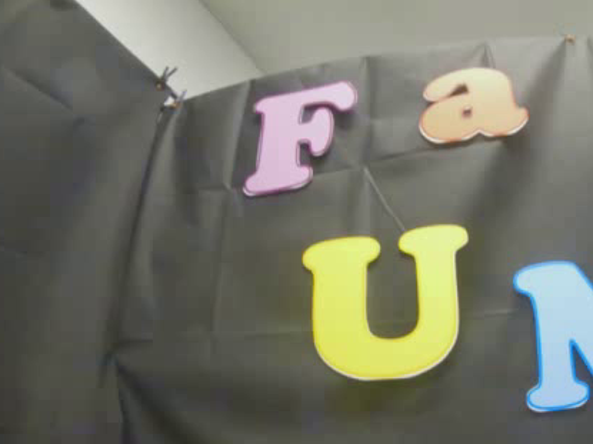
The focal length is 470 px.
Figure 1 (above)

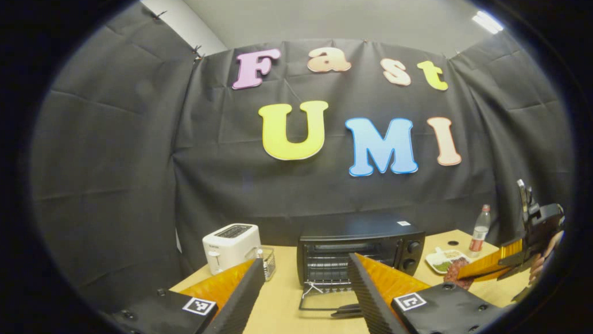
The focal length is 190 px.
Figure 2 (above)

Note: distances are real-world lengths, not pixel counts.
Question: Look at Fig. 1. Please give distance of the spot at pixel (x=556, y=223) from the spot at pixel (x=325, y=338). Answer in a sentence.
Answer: The real-world distance between the spot at pixel (x=556, y=223) and the spot at pixel (x=325, y=338) is approximately 55.4 centimeters.

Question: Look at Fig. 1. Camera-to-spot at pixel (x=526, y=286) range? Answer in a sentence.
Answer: The depth of the spot at pixel (x=526, y=286) is 78.6 centimeters.

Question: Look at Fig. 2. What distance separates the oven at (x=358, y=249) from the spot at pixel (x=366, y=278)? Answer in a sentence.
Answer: The vector from the oven at (x=358, y=249) to the spot at pixel (x=366, y=278) has a length of 60.5 centimeters.

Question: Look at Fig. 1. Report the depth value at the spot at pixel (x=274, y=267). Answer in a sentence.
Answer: Along the camera's viewing axis, the spot at pixel (x=274, y=267) is 104.3 centimeters out.

